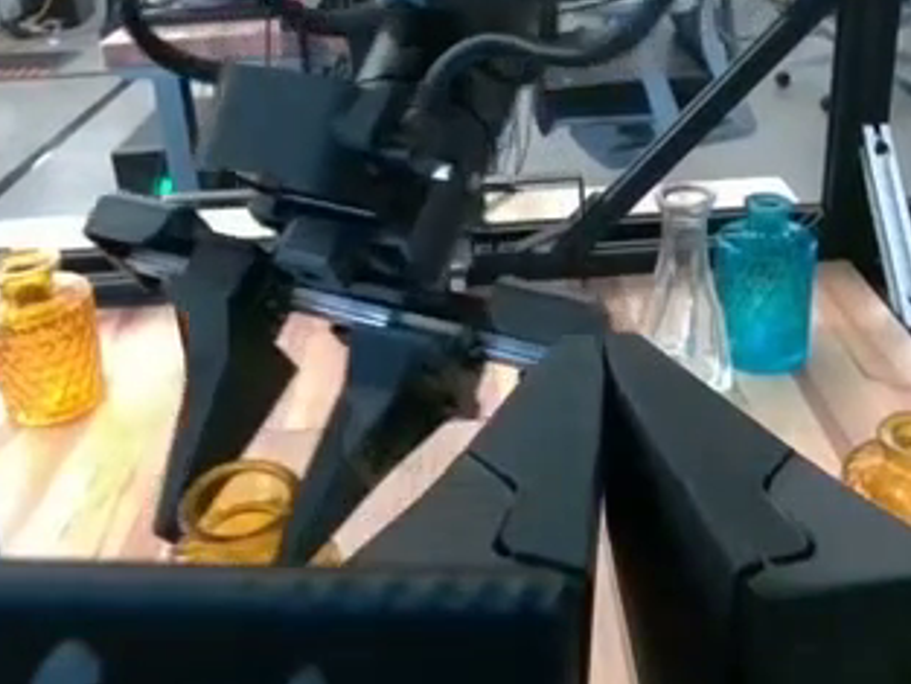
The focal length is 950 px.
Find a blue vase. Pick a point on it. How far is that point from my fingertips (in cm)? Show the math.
Where the fingertips would meet: pixel (608, 379), depth ≈ 11.0 cm
Blue vase: pixel (764, 245), depth ≈ 58.7 cm
Forward = object depth − fingertip depth = 58.7 − 11.0 = 47.7 cm
Right of the fingertips ≈ 14.1 cm
Down from the fingertips ≈ 0.0 cm
Straight-line distance = √(forward² + right² + down²) = √(47.7² + 14.1² + 0.0²) = 49.7 cm
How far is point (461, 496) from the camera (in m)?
0.066
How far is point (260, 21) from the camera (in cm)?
175.6
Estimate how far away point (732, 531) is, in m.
0.063
